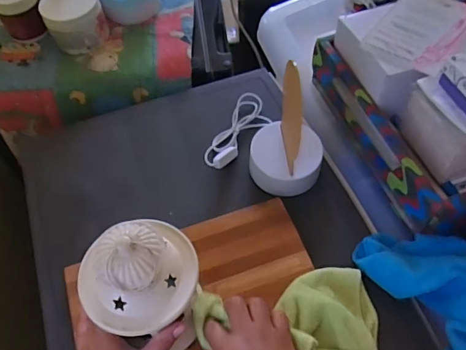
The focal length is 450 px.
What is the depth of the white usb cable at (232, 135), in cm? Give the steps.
Endpoints: (262, 102), (204, 161)
True span ≈ 11.8 cm
Span in the image = √((262 - 204)² + (161 - 102)²) = 83 px
Distance = focal length · true span / span in the image = 450 · 11.8 / 83 = 64.0 cm
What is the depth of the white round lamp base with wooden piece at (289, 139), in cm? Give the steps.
Endpoints: (298, 71), (251, 176)
True span ≈ 15.0 cm
Span in the image = √((298 - 251)² + (176 - 71)²) = 115 px
Distance = focal length · true span / span in the image = 450 · 15.0 / 115 = 58.7 cm
